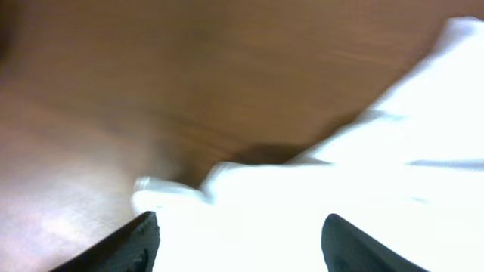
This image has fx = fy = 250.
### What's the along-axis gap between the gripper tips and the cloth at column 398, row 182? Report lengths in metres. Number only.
0.151

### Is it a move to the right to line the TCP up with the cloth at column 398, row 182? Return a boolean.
true

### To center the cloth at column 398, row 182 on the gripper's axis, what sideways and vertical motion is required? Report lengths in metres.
0.174 to the right / 0.087 down

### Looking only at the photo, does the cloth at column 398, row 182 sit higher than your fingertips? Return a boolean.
true

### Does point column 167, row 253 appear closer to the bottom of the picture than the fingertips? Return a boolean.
true

